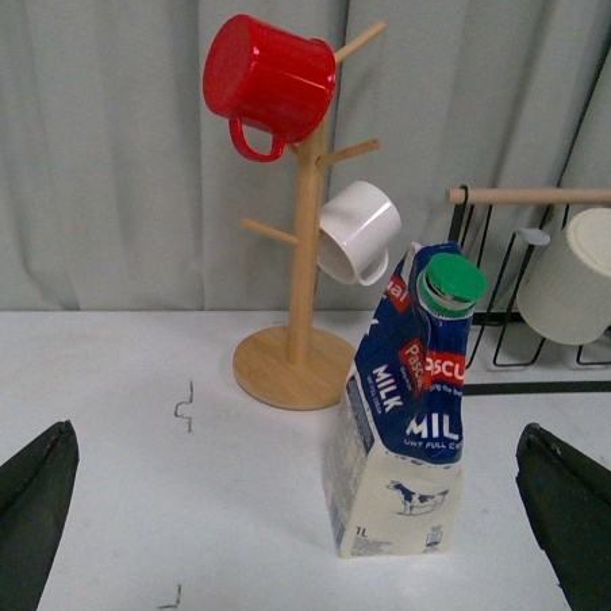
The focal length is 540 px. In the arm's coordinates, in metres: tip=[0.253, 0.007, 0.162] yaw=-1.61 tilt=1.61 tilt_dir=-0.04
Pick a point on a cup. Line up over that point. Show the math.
Cup: at (360, 221)
Spot straight below the gripper: below the picture
Error right in the picture ≈ 0.100 m
Error up in the picture ≈ 0.370 m
Picture right, in the arm's axes = (cos(yaw), sin(yaw)) = (cos(-1.61), sin(-1.61)) = (-0.039, -0.999)
Picture up, in the arm's axes = (-sin(yaw), cos(yaw)) = (0.999, -0.039)
Move = error right × picture right + error up × picture up = 0.100 × (-0.039, -0.999) + 0.370 × (0.999, -0.039) = (0.366, -0.114) m
Target = tip + move = (0.253, 0.007) + (0.366, -0.114) = (0.619, -0.107) m
Distance to move = √(0.366² + (-0.114)²) = 0.383 m
Lined up before the move (within 0.02 m)? 0.383 ≥ 0.02, so no
